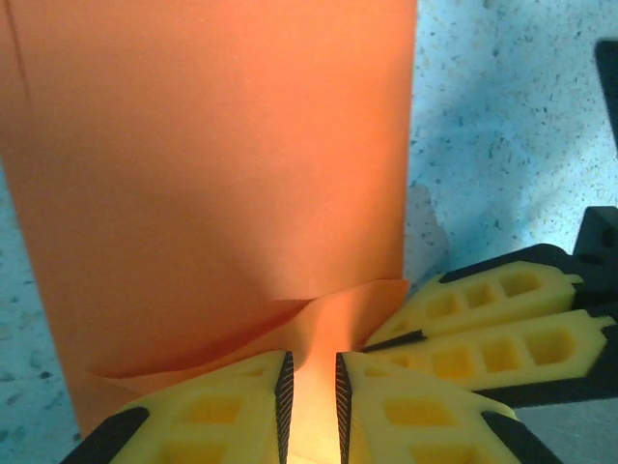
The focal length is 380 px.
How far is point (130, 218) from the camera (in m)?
0.074
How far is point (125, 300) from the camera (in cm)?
7.6
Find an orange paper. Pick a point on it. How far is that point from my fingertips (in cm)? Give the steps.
Where the fingertips would meet: pixel (314, 369), depth ≈ 9.3 cm
Orange paper: pixel (205, 154), depth ≈ 8.0 cm
Forward = object depth - fingertip depth = 8.0 - 9.3 = -1.3 cm
Right of the fingertips ≈ -2.3 cm
Down from the fingertips ≈ -5.1 cm
Straight-line distance = √(forward² + right² + down²) = √((-1.3)² + (-2.3)² + (-5.1)²) = 5.7 cm
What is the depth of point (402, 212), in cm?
12.2
